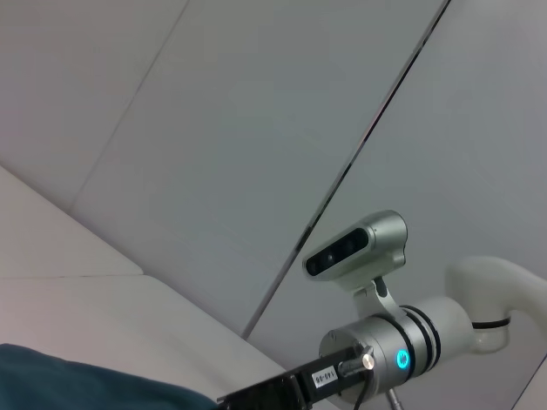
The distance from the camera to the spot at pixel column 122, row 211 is 91.5 cm.
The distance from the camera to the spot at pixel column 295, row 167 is 85.0 cm.
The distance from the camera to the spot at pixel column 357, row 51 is 84.0 cm.
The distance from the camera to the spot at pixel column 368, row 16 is 83.9 cm.
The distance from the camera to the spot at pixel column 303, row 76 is 85.8 cm.
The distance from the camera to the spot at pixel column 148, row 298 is 76.4 cm.
